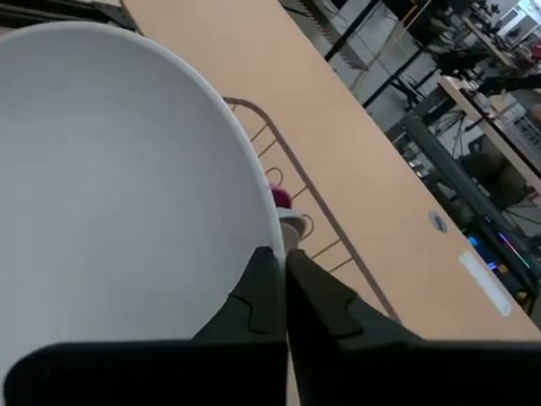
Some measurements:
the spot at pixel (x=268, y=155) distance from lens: 729 millimetres
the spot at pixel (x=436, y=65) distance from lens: 3841 millimetres
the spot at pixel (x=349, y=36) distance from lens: 2707 millimetres
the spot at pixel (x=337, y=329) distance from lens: 63 millimetres
